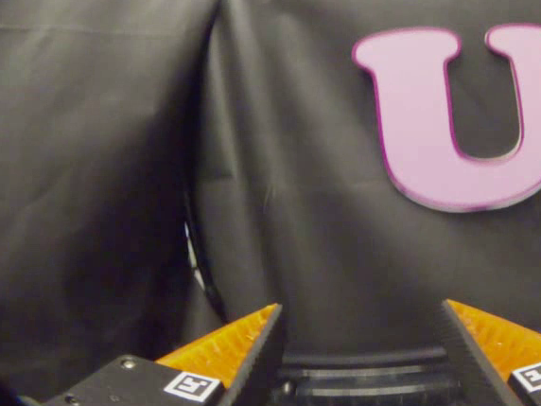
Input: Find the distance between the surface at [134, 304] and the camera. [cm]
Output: About 34.1 cm.
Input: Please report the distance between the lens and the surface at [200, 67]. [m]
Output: Its depth is about 0.439 m.
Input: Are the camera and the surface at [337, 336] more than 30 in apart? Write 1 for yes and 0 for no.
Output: 0
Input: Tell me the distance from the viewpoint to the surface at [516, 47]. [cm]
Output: Its depth is about 28.7 cm.
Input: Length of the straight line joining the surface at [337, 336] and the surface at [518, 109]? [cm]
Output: Roughly 50.8 cm in a straight line.
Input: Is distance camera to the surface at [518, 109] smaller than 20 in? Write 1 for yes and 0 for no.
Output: 1
